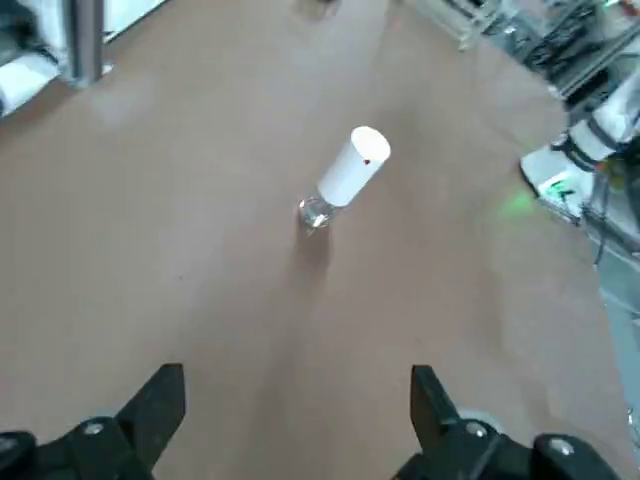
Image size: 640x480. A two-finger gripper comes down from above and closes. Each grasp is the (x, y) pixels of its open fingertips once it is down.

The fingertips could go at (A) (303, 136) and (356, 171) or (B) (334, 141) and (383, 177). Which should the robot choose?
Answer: B

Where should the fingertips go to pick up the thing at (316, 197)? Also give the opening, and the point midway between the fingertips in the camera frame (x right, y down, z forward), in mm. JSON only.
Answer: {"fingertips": [[337, 140], [381, 176]], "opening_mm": 80, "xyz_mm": [54, -123, 546]}

